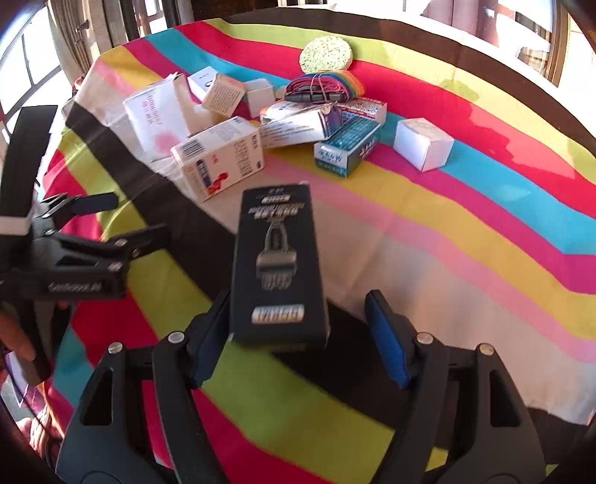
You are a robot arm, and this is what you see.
1. What's the distance from my viewpoint to pixel <371, 158>?
1) 20 cm
2) 13 cm
1
2. Need to know the nearer one: pixel <332, 153> or pixel <392, 349>.
1) pixel <332, 153>
2) pixel <392, 349>
2
3. Say the depth of pixel <337, 137>.
1) 27 cm
2) 18 cm
3) 8 cm
4) 12 cm
2
